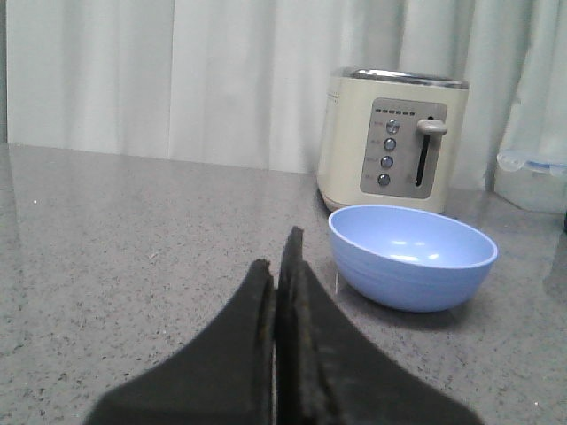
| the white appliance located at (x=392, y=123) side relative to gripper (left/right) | right |
